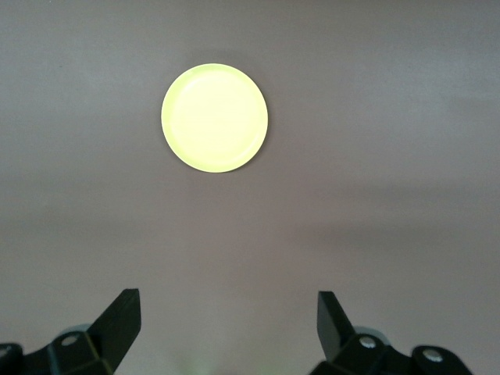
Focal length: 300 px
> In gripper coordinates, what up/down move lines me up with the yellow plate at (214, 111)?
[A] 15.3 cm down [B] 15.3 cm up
B
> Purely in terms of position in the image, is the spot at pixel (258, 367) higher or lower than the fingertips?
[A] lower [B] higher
A
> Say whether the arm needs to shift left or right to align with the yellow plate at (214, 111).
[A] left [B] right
A
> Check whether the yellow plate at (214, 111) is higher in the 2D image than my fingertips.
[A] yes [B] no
A
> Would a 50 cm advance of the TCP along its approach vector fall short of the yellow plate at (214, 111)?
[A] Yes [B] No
B
